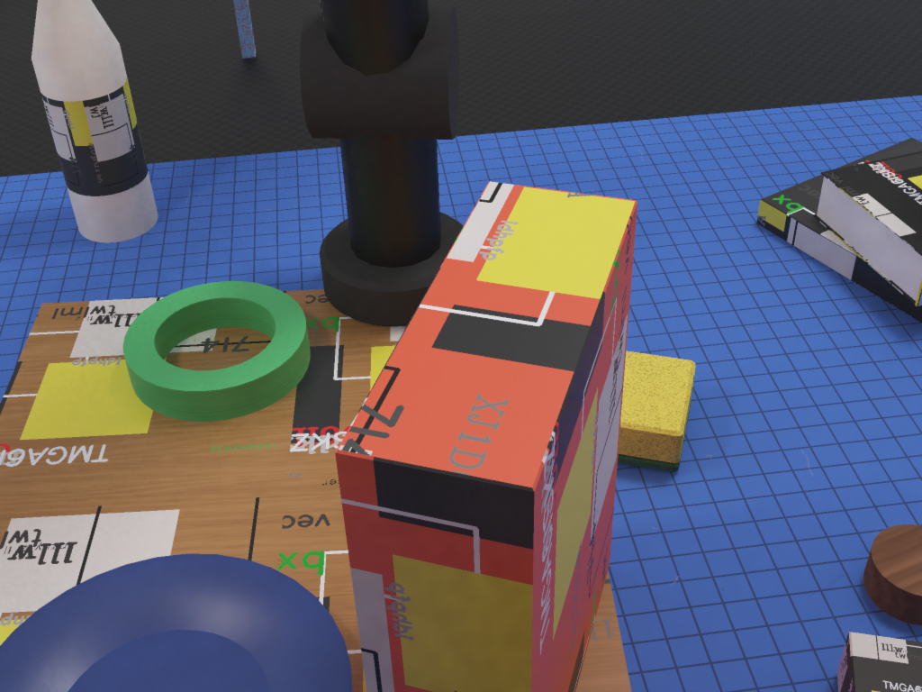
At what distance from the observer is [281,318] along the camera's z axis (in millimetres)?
724

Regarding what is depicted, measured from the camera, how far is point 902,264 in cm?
72.9

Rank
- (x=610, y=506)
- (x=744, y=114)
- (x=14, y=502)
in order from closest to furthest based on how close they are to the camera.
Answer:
(x=610, y=506) → (x=14, y=502) → (x=744, y=114)

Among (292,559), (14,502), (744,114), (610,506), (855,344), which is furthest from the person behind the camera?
(744,114)

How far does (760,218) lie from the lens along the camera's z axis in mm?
840

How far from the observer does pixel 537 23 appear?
350.1cm

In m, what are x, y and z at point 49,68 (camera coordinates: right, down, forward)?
(-0.279, -0.188, 0.767)

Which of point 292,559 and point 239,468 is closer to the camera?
point 292,559

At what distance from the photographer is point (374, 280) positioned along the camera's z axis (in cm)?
73.5

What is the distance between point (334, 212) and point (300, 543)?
34.3cm

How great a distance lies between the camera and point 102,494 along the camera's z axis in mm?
638

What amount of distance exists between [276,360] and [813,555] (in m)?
0.328

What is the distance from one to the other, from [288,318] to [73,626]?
0.245 metres

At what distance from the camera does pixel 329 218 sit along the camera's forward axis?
869 mm

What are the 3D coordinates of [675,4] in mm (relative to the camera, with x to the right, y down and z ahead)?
(681, -1084, 3596)

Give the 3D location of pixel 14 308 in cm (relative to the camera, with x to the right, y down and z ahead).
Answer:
(-31.0, -2.6, 78.7)

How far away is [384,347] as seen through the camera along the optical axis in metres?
0.737

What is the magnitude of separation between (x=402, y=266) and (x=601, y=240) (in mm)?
331

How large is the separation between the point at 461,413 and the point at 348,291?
40.0 cm

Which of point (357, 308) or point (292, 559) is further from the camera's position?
point (357, 308)

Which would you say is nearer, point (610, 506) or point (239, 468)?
point (610, 506)

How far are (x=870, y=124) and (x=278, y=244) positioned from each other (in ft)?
1.677

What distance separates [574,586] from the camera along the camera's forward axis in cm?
45.7
